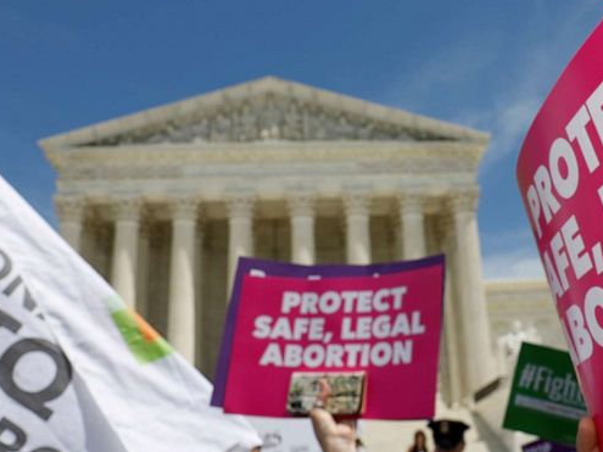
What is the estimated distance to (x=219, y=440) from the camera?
4186 mm

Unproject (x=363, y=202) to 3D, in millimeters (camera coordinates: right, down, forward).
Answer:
(2967, -1100, 36807)

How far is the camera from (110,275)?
38.8 m

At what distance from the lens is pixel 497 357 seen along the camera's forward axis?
46.1 metres

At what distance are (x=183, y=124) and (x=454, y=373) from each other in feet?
58.3

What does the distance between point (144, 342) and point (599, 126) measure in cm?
295

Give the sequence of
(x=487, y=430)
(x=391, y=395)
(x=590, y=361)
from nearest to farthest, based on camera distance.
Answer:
(x=590, y=361) → (x=391, y=395) → (x=487, y=430)

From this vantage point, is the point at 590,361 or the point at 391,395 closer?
the point at 590,361

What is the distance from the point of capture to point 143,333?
422 centimetres

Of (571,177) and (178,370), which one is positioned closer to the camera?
(571,177)

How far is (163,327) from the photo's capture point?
3946cm

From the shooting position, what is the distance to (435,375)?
204 inches

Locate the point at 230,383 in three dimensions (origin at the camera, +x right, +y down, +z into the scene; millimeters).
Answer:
(-464, 1061, 5394)

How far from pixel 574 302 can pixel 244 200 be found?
35377 mm

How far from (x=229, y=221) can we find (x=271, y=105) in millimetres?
6175

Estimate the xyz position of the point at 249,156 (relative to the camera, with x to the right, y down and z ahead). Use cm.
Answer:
(-245, -334, 3784)

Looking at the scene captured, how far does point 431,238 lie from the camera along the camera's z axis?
130ft

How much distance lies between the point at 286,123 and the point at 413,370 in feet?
112

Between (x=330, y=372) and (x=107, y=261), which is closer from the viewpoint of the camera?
(x=330, y=372)

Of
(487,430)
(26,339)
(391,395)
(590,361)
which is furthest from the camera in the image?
(487,430)

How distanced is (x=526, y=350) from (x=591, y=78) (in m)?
5.98

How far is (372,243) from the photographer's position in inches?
1616

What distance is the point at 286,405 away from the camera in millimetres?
5308
